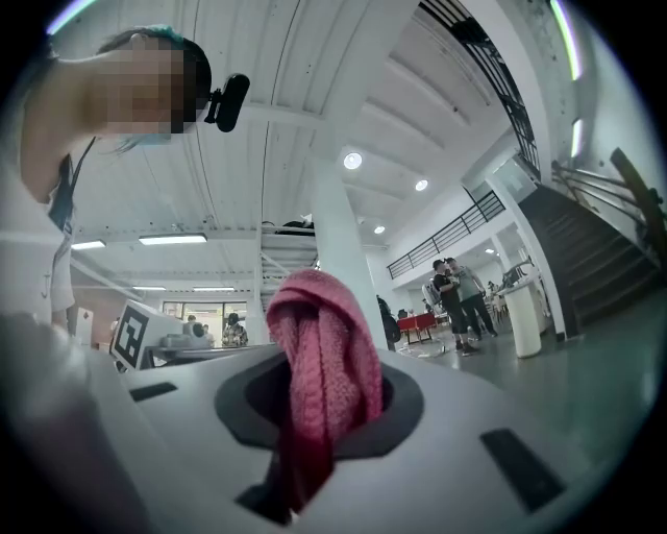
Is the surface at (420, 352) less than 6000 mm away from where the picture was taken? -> yes
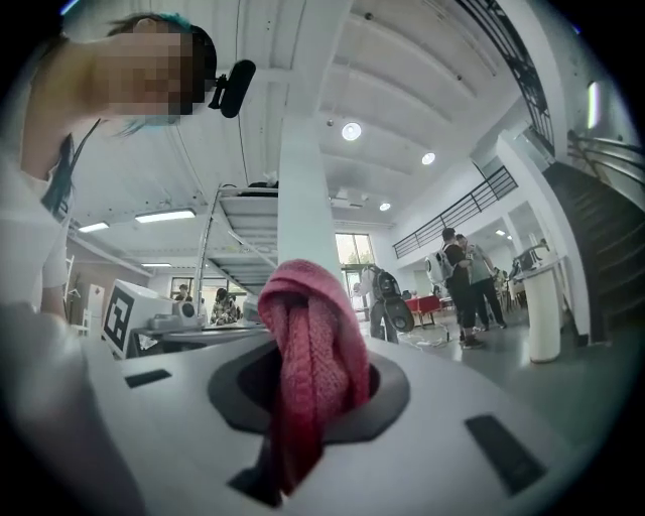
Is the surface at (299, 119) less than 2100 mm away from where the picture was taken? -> yes
